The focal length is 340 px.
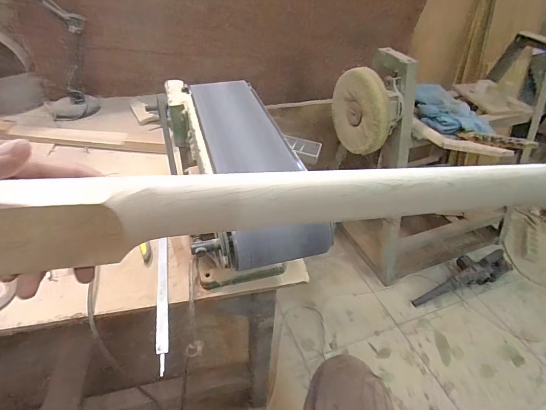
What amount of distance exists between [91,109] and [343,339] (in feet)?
3.932

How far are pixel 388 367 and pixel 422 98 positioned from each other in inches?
37.52

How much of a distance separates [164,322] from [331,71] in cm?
116.6

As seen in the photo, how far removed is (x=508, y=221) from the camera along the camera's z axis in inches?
62.38

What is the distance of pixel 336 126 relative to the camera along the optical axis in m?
1.203

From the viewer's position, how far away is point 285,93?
4.538ft

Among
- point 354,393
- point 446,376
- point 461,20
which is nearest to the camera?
point 354,393

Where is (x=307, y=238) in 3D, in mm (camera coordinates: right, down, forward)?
(35, 35, 355)

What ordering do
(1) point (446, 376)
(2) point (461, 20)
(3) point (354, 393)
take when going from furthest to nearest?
1. (2) point (461, 20)
2. (1) point (446, 376)
3. (3) point (354, 393)

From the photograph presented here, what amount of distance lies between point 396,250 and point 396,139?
1.540 ft

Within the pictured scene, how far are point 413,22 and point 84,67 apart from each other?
1.147m

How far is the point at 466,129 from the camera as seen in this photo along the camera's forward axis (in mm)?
1171

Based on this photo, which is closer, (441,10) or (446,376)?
(446,376)

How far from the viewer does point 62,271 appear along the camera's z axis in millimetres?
603

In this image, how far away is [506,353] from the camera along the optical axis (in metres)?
1.249

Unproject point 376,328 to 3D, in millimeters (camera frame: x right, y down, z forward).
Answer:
(388, 466, 1302)

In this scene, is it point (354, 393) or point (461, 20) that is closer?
point (354, 393)

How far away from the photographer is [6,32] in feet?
3.286

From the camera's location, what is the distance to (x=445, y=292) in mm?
1410

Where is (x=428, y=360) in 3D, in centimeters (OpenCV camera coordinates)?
(54.9, 54.8, 122.7)

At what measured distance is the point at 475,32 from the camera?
5.293 feet

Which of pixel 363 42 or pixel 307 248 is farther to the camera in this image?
pixel 363 42

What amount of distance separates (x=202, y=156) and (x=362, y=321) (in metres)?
1.115
